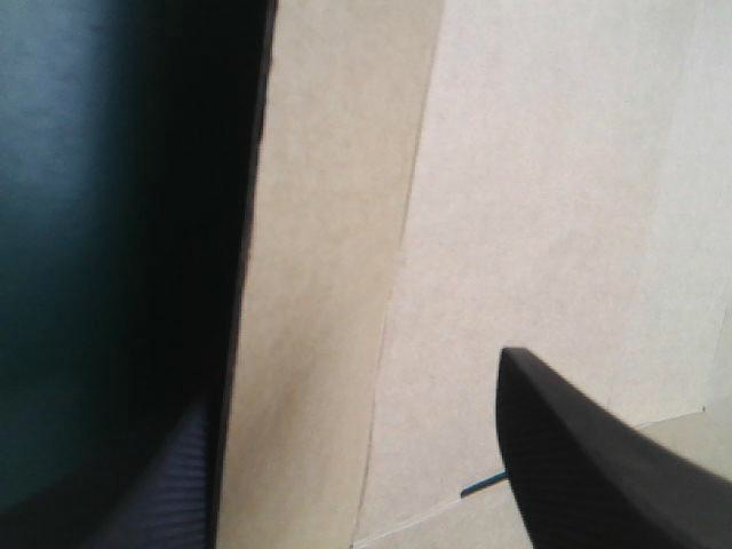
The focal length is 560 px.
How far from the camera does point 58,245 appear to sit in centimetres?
13.0

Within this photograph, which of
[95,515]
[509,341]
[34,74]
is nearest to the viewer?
[95,515]

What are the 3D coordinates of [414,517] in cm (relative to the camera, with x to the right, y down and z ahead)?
(2.1, 11.0, 23.0)

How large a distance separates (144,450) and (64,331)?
0.066 metres

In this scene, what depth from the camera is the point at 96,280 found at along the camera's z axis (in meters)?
0.137

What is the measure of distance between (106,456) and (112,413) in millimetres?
71

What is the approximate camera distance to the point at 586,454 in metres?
0.078

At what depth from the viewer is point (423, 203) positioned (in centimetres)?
19.7

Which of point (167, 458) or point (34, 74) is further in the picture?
point (34, 74)

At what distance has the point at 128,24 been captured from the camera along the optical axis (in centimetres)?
13.0

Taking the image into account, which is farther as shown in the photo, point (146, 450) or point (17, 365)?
point (17, 365)

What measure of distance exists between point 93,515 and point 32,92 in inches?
3.73

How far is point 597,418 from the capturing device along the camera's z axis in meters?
0.087

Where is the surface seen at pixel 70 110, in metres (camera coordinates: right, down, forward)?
(-0.064, -0.030, 0.126)

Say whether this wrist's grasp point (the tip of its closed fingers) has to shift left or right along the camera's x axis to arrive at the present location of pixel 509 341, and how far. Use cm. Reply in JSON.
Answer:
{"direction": "right", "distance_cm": 6.3}

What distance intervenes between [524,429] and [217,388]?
0.182ft

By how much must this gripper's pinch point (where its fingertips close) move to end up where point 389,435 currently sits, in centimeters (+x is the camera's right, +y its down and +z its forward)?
(0.9, 3.9, 9.1)

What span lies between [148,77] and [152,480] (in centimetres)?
9.6

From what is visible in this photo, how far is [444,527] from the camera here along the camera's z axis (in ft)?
0.802

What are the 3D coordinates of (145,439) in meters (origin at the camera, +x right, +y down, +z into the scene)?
(-0.032, 0.029, 0.085)

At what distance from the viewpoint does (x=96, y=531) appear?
0.062 m

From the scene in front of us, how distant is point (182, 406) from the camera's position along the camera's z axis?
0.311 feet

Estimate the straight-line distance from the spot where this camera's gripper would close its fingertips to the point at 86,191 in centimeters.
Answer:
8.0

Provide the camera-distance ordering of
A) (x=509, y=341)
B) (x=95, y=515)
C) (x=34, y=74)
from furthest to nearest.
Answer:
(x=509, y=341)
(x=34, y=74)
(x=95, y=515)

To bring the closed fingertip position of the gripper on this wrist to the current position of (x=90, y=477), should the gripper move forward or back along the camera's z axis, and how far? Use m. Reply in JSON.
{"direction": "back", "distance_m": 0.045}

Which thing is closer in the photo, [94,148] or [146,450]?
[146,450]

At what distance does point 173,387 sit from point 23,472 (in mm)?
38
